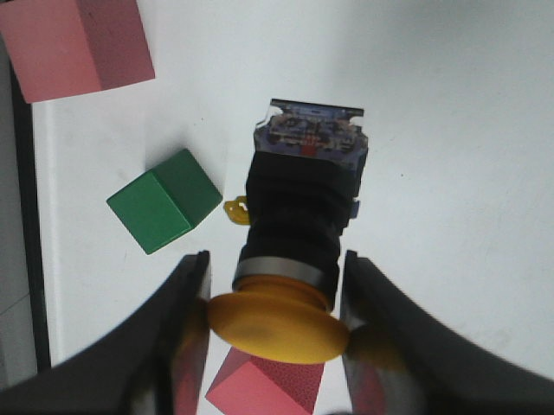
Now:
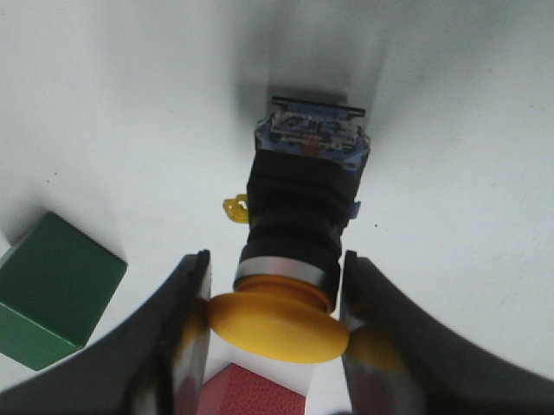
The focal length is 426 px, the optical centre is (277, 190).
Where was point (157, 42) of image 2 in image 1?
[303, 38]
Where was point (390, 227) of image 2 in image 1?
[413, 170]
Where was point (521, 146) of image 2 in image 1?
[492, 114]
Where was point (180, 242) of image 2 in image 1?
hidden
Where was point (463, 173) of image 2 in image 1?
[459, 131]
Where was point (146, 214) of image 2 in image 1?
hidden
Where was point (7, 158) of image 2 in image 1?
[188, 103]
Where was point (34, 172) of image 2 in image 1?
[201, 114]
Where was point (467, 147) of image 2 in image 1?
[462, 113]
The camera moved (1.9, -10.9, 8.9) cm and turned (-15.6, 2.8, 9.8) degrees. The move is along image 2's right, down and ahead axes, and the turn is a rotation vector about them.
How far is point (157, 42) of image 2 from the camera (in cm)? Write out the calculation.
Same point in image 1: (303, 38)
Lens distortion: small
With the camera's turn undone = (303, 38) rotated by (15.6, -2.8, -9.8) degrees = (243, -111)
Parallax in y = -111 - 42 = -153 px
Pixels from centre = -111 - 190 = -301 px
Depth = (focal length × move down - pixels from centre × move ahead) / parallax = (426 × (-10.9) - (-301) × 8.9) / (-153) = (-4643.4 - (-2678.9)) / (-153) = -1964.5 / (-153) = 12.8 cm
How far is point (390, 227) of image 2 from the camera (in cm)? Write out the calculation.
Same point in image 1: (413, 170)
Lens distortion: small
With the camera's turn undone = (413, 170) rotated by (15.6, -2.8, -9.8) degrees = (382, 28)
Parallax in y = 28 - 227 = -199 px
Pixels from centre = 28 - 190 = -162 px
Depth = (focal length × move down - pixels from centre × move ahead) / parallax = (426 × (-10.9) - (-162) × 8.9) / (-199) = (-4643.4 - (-1441.8)) / (-199) = -3201.6 / (-199) = 16.1 cm
